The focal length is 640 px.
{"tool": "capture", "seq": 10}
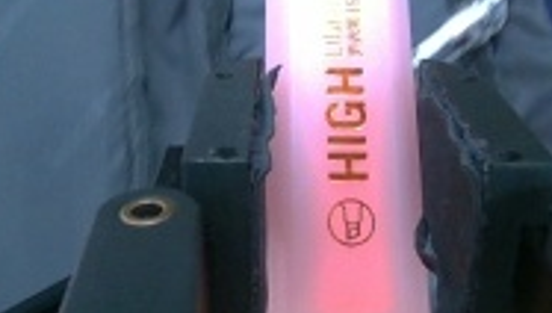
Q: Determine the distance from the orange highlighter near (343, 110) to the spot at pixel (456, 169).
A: Just about 0.021 m.
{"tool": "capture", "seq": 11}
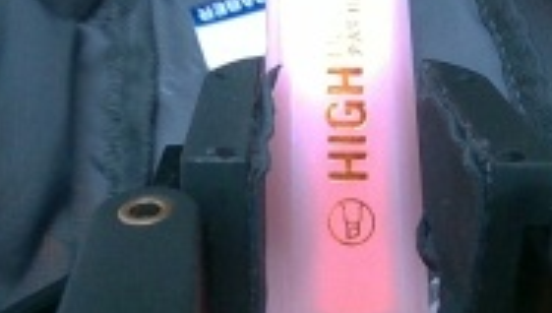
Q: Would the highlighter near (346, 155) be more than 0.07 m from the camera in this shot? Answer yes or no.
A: yes
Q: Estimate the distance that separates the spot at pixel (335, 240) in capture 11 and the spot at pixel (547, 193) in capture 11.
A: Estimated: 0.030 m.
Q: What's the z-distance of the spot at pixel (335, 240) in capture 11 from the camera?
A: About 0.093 m from the camera.
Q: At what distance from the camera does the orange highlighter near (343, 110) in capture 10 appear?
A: 0.098 m, roughly.
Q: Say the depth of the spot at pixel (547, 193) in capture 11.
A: Depth: 0.076 m.
